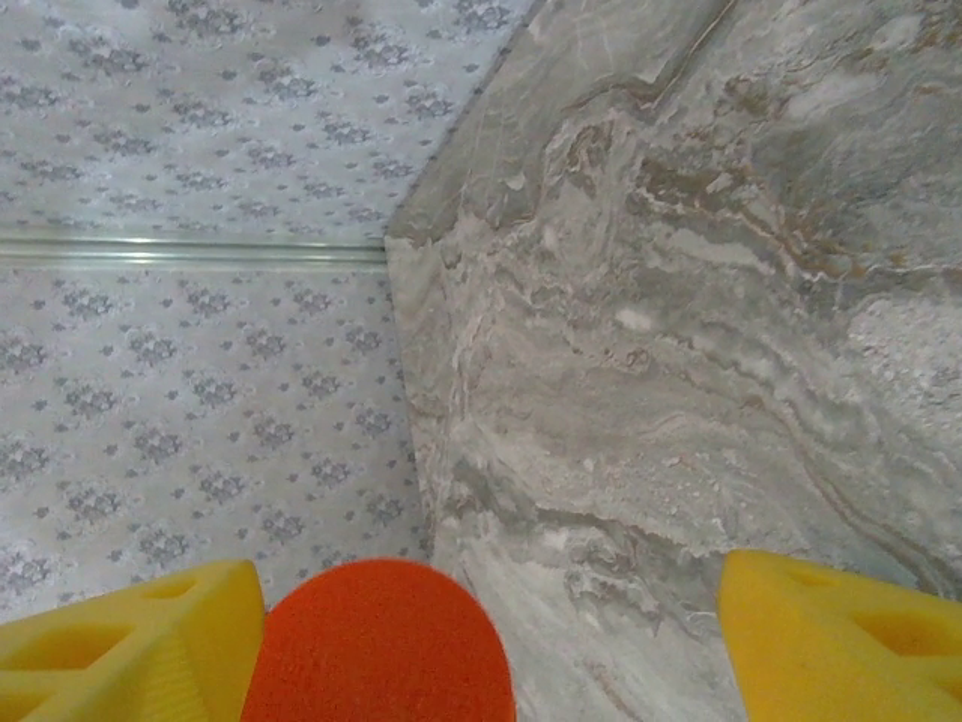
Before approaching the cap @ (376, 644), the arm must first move 0.8 in to the left and 0.8 in down.
